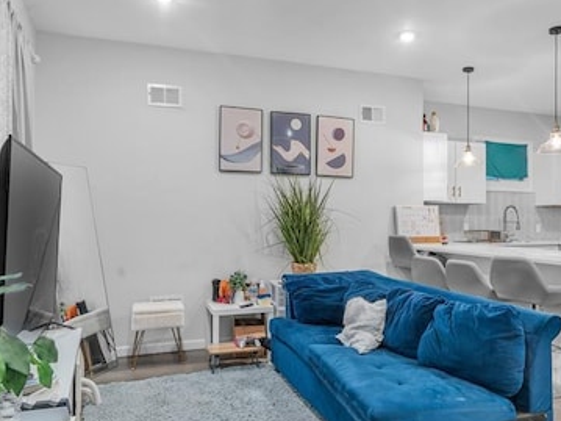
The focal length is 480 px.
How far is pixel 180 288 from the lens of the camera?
14.6 feet

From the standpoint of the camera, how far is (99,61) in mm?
4332

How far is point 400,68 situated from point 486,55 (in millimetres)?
850

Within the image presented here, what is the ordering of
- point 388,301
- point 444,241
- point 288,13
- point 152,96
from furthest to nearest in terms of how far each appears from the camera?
point 444,241 > point 152,96 > point 288,13 > point 388,301

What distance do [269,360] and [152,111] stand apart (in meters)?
2.42

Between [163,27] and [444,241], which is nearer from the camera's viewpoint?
[163,27]

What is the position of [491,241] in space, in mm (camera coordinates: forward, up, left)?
(6024, -409, -2755)

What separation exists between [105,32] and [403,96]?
300cm

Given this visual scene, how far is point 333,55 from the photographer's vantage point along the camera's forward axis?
4561 mm

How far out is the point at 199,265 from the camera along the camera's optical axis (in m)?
4.52

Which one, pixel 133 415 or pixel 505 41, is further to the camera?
pixel 505 41

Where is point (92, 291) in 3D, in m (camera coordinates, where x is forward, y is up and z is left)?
(3.99, -0.65, 1.48)

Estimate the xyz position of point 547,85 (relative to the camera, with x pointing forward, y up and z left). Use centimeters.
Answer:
(528, 144, -309)

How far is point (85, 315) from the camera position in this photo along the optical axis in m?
3.69

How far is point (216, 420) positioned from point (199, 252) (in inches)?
74.6

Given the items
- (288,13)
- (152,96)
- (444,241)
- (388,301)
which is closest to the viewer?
(388,301)

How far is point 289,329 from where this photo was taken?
3341 mm

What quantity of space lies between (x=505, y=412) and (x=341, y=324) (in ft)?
5.21

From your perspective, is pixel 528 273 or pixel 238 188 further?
pixel 238 188

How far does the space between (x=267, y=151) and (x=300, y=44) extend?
1041mm

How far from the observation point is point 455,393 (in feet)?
6.65

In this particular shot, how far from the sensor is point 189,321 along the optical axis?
4.47 meters

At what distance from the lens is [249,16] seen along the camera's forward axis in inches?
148
